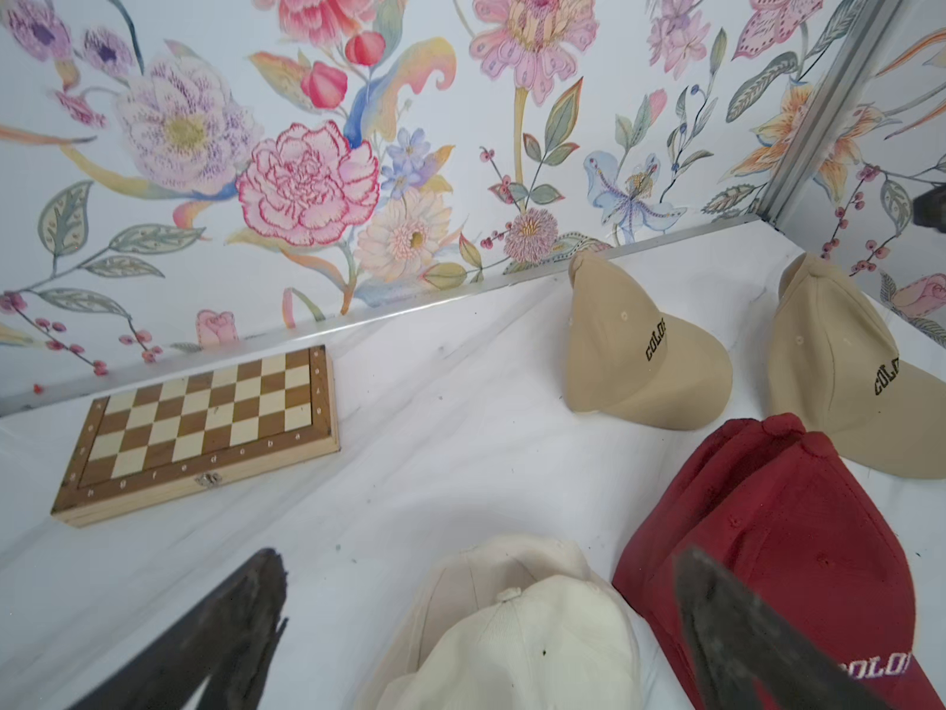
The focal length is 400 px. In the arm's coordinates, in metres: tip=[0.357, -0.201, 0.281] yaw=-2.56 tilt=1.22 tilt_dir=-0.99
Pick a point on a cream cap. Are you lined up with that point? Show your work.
Cream cap: at (524, 642)
Spot straight below the gripper: (479, 661)
Gap right in the image: about 0.024 m
Gap up in the image: about 0.007 m
Image right, in the arm's axes = (cos(yaw), sin(yaw)) = (cos(-2.56), sin(-2.56)) = (-0.836, -0.549)
Image up, in the arm's axes = (-sin(yaw), cos(yaw)) = (0.549, -0.836)
Move = gap right * image right + gap up * image up = 0.024 * (-0.836, -0.549) + 0.007 * (0.549, -0.836) = (-0.016, -0.019) m
New position = tip + move = (0.357, -0.201) + (-0.016, -0.019) = (0.341, -0.220) m
Length of the move = sqrt((-0.016)^2 + (-0.019)^2) = 0.025 m
Lined up (within 0.02 m)? 0.025 >= 0.02, so no
